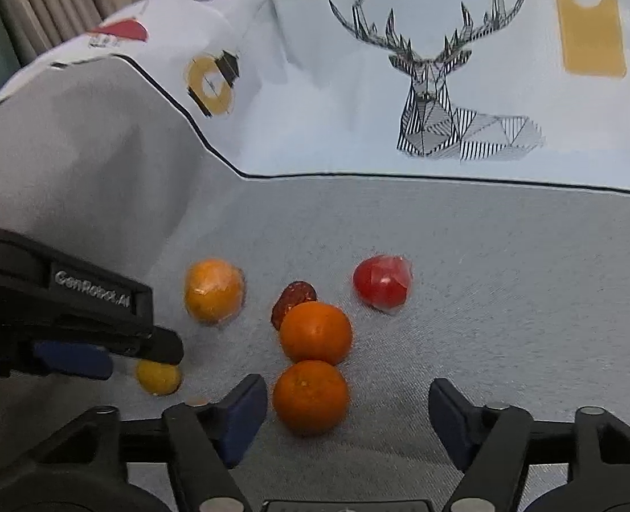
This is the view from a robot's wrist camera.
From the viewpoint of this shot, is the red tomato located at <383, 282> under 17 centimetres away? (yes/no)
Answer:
No.
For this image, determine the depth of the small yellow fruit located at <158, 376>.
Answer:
23.5 centimetres.
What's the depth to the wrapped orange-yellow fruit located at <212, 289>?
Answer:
25.7 centimetres.
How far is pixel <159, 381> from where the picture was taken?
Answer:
23.5 centimetres.
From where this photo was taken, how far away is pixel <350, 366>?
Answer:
22.6 centimetres.
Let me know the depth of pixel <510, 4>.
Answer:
31.4 centimetres.
